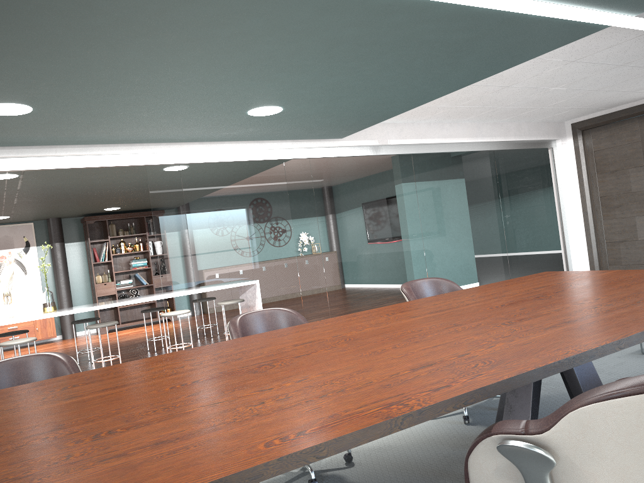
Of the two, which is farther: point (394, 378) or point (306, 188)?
point (306, 188)

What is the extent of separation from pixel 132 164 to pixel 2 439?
3.43 m

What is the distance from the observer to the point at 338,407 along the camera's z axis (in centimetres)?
123

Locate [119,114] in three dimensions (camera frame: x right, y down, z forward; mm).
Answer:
(-1276, -801, 3508)

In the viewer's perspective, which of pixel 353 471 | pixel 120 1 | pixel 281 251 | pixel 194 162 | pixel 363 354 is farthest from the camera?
pixel 281 251

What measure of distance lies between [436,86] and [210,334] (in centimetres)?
270

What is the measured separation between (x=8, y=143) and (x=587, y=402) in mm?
4024

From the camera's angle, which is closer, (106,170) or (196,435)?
(196,435)

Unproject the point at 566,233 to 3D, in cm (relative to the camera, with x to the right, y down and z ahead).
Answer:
(315, -11, 719)

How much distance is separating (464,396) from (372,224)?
14.7 feet

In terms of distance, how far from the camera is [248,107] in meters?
3.76

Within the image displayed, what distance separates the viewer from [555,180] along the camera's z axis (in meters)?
7.18

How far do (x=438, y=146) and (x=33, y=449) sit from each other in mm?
5517

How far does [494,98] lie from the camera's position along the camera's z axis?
17.2ft

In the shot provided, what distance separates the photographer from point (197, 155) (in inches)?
188

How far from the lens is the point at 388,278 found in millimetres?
5736

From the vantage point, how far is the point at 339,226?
216 inches

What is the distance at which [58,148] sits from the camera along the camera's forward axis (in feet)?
13.6

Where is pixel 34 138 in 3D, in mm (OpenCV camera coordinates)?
(-1974, -710, 3826)

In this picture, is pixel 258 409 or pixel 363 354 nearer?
pixel 258 409

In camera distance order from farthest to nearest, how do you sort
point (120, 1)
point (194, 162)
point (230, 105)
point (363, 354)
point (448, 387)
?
point (194, 162) > point (230, 105) > point (120, 1) > point (363, 354) > point (448, 387)

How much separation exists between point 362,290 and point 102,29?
3.81 meters

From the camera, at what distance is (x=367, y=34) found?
8.82ft
